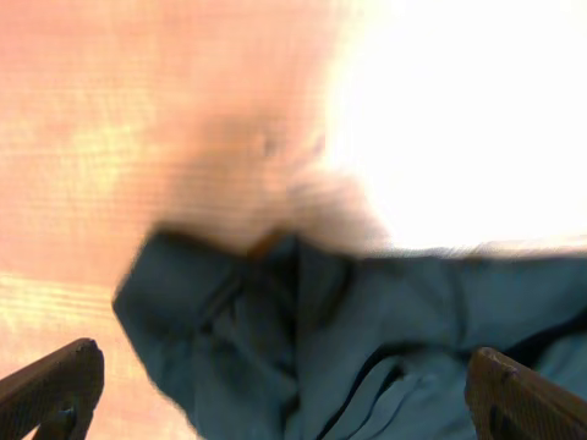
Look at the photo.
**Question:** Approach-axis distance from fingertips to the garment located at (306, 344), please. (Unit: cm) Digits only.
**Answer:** 13.9

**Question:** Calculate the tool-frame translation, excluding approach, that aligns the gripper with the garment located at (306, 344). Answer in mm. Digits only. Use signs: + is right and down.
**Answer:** (14, 126)

